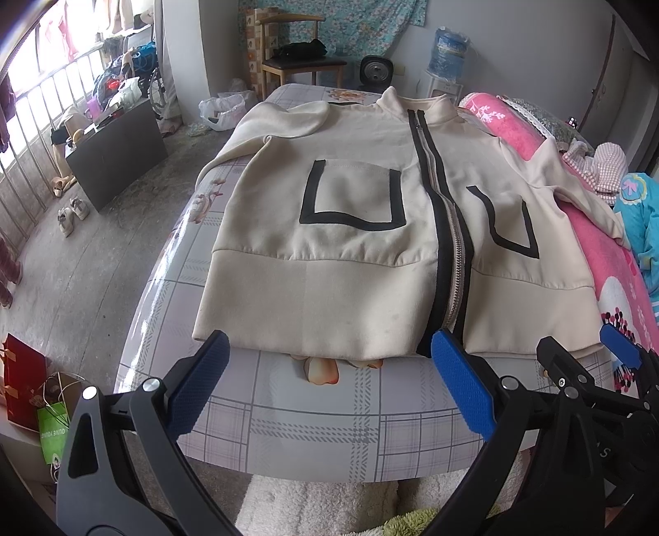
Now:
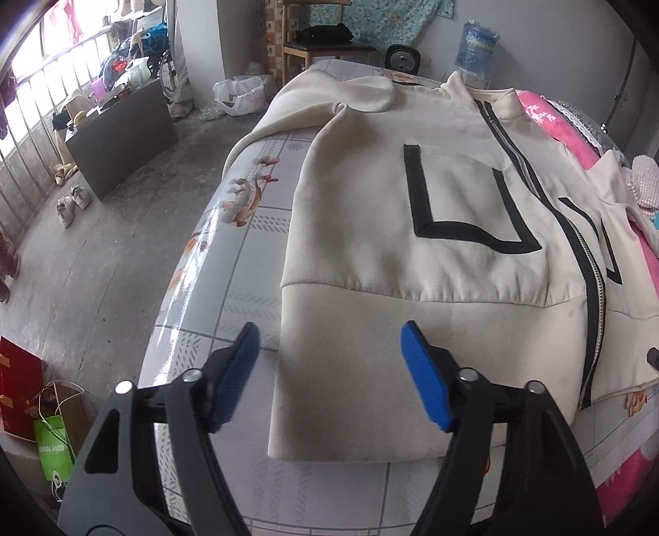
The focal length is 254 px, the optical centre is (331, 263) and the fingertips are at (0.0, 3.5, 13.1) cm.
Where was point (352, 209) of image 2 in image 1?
[261, 209]
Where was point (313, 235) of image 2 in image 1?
[230, 226]
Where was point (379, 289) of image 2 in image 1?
[261, 252]
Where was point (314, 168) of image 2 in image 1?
[241, 186]
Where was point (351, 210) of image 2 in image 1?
[260, 210]
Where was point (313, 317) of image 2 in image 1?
[222, 266]
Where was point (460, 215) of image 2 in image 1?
[334, 207]
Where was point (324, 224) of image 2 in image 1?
[239, 220]
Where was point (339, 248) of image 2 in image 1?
[244, 232]
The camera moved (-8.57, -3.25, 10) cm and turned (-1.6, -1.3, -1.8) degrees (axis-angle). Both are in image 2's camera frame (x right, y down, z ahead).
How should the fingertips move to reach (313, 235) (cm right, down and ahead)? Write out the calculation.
Match in image 1: (230, 226)
Lens distortion: too large to triangulate
Estimated depth ~ 14.1 cm
Right of the camera = (x - centre x) * depth / focal length = (313 - 331) * 14.1 / 254 = -1.0 cm
Down from the camera = (y - centre y) * depth / focal length = (235 - 263) * 14.1 / 254 = -1.6 cm
Offset = (right, down, depth) - fingertips = (-1.0, -1.6, 14.1) - (0.0, 3.5, 13.1) = (-1.0, -5.1, 1.0) cm
Between the fingers? no
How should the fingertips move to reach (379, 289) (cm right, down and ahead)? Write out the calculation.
Match in image 1: (261, 252)
Lens distortion: small
With the camera's turn undone = (261, 252) rotated by (1.6, 1.3, 1.8) degrees = (268, 243)
Parallax in x = 268 - 379 = -111 px
Pixels from centre = 268 - 331 = -63 px
Depth = (focal length * move right - pixels from centre * move ahead) / parallax = (254 * (-8.57) - (-63) * 10) / (-111) = (-2176.78 - (-630)) / (-111) = -1546.78 / (-111) = 13.9 cm
Right of the camera = (x - centre x) * depth / focal length = (379 - 331) * 13.9 / 254 = 2.6 cm
Down from the camera = (y - centre y) * depth / focal length = (289 - 263) * 13.9 / 254 = 1.4 cm
Offset = (right, down, depth) - fingertips = (2.6, 1.4, 13.9) - (0.0, 3.5, 13.1) = (2.6, -2.1, 0.8) cm
Between the fingers? maybe
